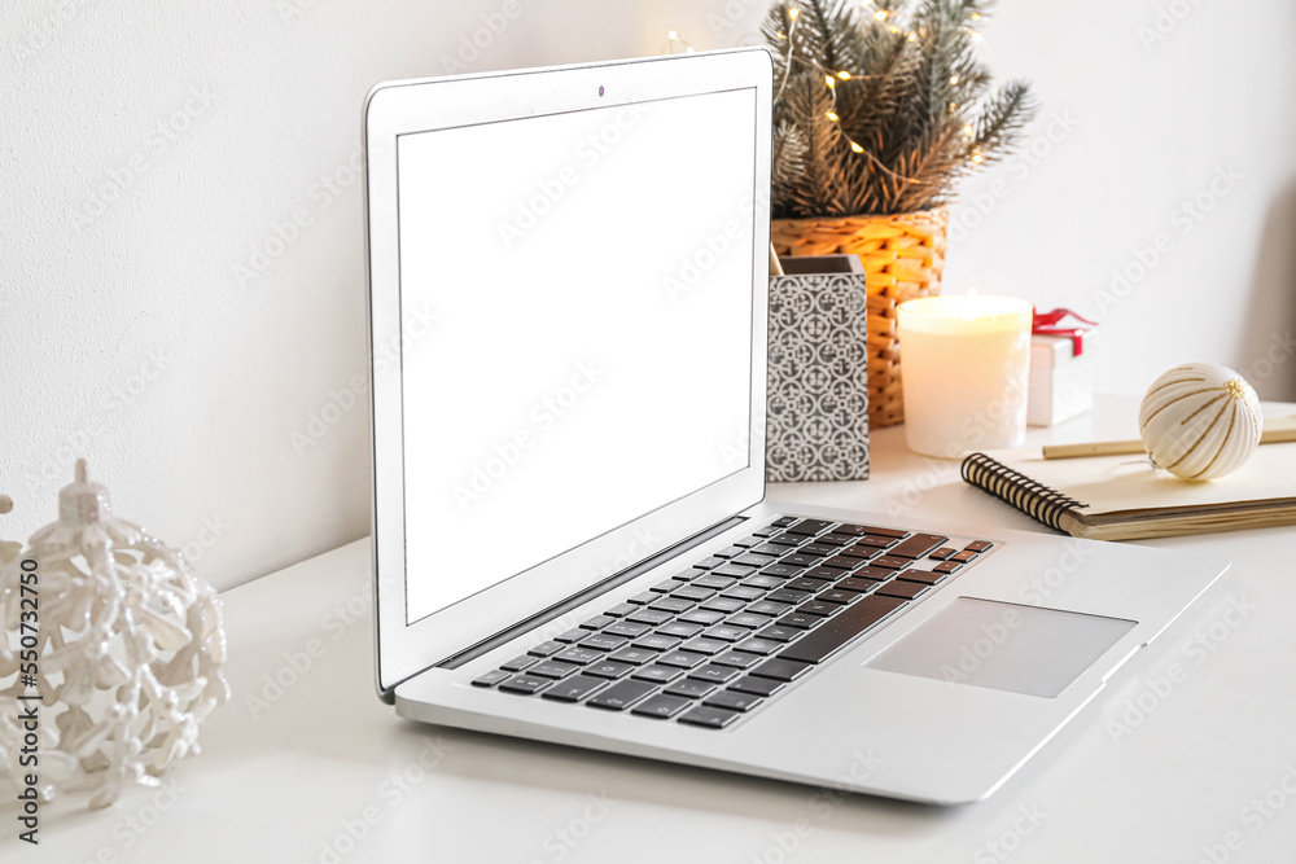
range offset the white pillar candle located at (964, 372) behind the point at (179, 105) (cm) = 22
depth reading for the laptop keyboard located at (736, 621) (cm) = 78
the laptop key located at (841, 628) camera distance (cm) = 77
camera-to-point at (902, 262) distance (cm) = 111
